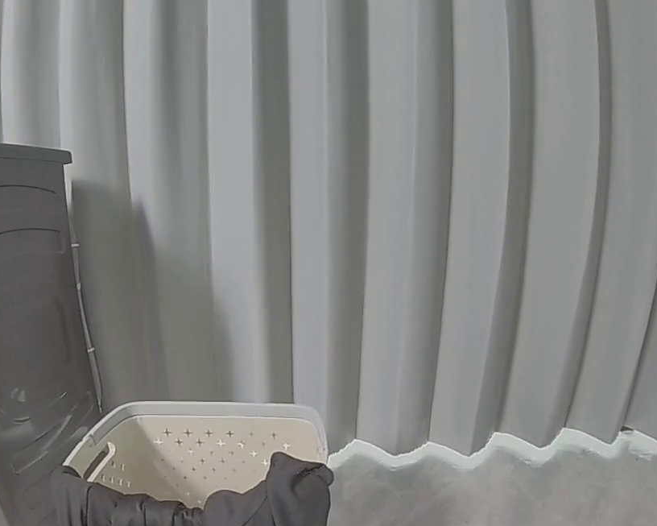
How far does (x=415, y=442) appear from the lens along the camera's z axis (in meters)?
1.072

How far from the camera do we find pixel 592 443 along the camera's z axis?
1069 millimetres

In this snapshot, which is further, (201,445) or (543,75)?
(543,75)

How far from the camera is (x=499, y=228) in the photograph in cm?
96.1

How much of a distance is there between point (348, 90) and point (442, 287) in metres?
0.523

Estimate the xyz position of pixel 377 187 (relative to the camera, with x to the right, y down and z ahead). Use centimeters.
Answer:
(11.7, -18.4, 102.1)

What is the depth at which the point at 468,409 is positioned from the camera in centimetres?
103.4

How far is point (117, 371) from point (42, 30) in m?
0.952

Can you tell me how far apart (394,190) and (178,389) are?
745mm

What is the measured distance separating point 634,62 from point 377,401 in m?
1.137

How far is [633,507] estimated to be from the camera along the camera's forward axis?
796mm

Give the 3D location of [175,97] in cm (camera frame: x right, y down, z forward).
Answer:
(-35.7, -40.5, 96.2)

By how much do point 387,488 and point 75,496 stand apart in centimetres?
75.5

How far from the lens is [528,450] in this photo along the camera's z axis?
1061mm

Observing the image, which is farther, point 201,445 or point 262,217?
point 262,217

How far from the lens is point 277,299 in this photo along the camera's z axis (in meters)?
1.029

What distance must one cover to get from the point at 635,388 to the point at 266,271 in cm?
113.6

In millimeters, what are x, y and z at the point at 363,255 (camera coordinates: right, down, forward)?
(87, -19, 1046)

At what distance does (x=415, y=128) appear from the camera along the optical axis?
37.02 inches

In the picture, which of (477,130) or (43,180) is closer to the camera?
(43,180)

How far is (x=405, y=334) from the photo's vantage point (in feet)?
3.309
